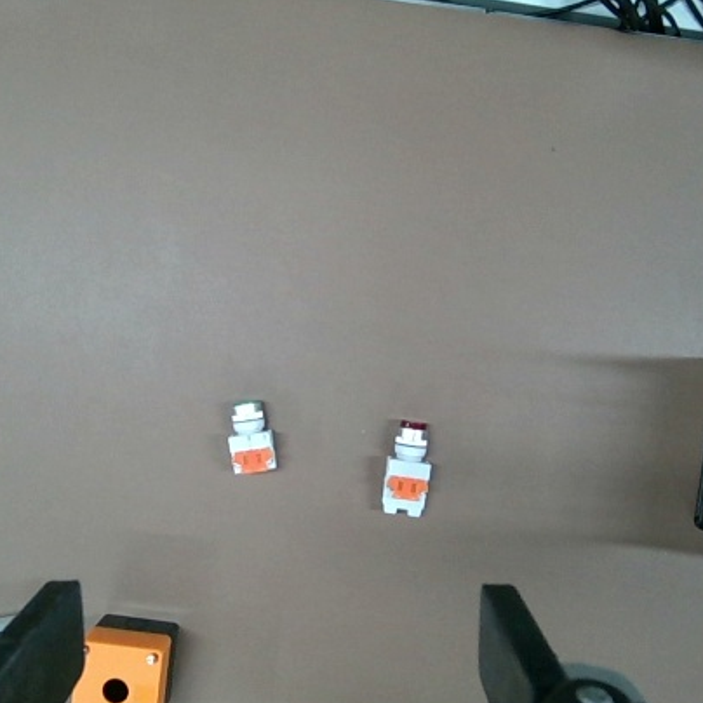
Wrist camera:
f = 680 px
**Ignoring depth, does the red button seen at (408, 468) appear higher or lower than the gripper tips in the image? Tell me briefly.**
In the image, the red button seen at (408, 468) appears higher than the gripper tips.

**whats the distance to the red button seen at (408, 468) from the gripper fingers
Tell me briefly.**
I estimate 429 mm.

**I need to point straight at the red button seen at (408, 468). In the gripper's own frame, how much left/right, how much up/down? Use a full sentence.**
Move the gripper 82 mm to the right and 62 mm down.

